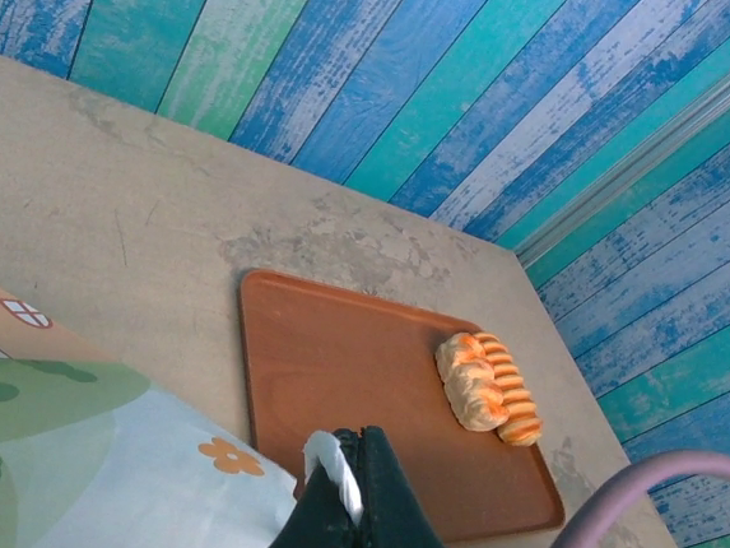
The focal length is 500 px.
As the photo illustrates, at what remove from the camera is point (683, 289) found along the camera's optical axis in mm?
801

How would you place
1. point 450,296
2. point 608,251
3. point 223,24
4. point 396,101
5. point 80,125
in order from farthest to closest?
point 608,251
point 450,296
point 396,101
point 223,24
point 80,125

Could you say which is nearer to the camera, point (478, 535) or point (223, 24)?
point (478, 535)

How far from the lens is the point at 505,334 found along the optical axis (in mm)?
755

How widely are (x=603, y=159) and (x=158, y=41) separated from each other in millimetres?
736

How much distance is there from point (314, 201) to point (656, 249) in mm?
593

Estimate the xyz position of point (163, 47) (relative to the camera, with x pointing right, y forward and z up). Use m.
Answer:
(-0.219, 0.535, 0.245)

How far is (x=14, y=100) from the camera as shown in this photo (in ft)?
1.47

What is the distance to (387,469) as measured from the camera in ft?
0.24

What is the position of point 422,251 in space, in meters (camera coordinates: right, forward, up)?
(0.086, 0.756, 0.033)

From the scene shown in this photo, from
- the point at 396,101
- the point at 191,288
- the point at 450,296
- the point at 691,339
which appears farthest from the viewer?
the point at 691,339

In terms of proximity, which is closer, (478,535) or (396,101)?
(478,535)

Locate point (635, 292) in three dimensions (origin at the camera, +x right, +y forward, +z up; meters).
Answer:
(0.463, 0.857, -0.032)

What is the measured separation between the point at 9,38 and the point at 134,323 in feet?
1.10

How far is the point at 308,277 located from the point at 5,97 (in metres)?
0.33

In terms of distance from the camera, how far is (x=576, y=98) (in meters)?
0.76

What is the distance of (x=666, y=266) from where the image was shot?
82.7 centimetres

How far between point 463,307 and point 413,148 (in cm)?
24.7

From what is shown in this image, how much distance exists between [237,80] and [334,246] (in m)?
0.23

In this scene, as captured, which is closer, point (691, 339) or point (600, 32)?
point (600, 32)

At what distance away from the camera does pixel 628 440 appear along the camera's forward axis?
81.4cm

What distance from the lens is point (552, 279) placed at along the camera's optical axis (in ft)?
3.23

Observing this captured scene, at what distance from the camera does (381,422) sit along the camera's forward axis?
0.48 m
